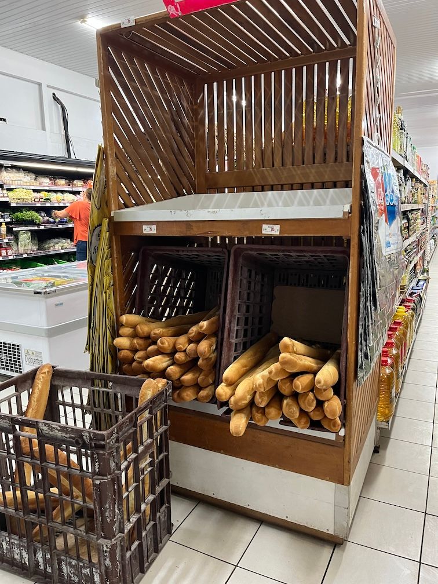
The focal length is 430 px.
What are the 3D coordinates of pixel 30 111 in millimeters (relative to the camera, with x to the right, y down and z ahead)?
(-3286, -3155, 7586)

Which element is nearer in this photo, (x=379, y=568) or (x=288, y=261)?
(x=379, y=568)

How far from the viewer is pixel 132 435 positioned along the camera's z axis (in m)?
1.51

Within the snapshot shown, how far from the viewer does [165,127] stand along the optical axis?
243 cm

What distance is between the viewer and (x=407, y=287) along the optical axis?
393 centimetres

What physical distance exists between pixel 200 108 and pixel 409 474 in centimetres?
243

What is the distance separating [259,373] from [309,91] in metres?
1.56

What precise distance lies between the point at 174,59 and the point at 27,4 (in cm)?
486

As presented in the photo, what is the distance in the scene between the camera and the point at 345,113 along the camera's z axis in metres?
2.26

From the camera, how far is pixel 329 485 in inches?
71.2

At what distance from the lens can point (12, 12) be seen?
19.6ft

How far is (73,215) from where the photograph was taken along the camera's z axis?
5609 millimetres

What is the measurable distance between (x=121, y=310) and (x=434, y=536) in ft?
5.75

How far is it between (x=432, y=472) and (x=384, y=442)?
0.37 m

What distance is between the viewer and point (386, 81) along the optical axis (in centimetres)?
218

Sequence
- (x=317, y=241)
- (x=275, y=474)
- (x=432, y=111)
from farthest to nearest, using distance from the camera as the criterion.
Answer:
(x=432, y=111), (x=317, y=241), (x=275, y=474)

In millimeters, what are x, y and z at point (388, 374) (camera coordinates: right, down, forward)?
(1067, 520, 2732)

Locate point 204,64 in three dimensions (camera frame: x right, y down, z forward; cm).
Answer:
(-8, -126, 240)

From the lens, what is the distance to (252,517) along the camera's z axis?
6.61 ft

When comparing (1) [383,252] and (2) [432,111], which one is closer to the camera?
(1) [383,252]

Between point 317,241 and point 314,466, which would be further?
point 317,241

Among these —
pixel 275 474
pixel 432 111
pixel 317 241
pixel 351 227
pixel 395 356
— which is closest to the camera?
pixel 351 227

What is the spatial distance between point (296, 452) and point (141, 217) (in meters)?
1.25
